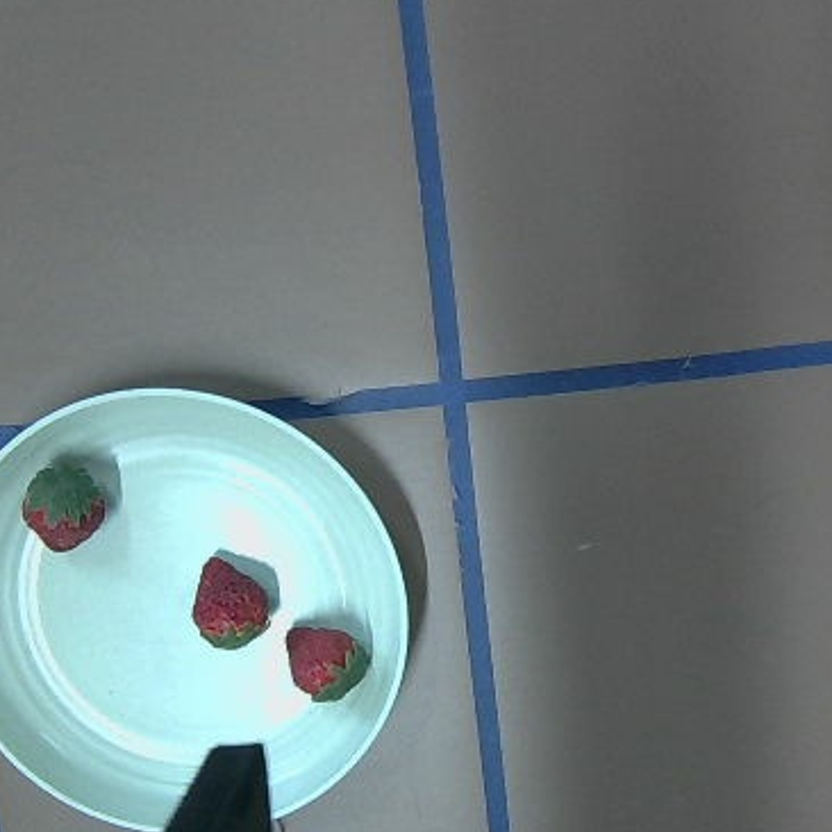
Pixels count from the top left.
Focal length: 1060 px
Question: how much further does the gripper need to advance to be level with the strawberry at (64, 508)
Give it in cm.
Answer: The strawberry at (64, 508): 27 centimeters.

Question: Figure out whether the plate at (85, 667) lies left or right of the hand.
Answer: Easy: left.

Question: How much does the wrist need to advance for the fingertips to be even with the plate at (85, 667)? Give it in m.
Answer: The plate at (85, 667) is 0.30 meters ahead.

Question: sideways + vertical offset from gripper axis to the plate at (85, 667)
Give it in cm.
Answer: It's 21 centimeters to the left and 10 centimeters down in the gripper's frame.

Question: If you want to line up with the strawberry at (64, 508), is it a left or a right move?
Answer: Left, no doubt.

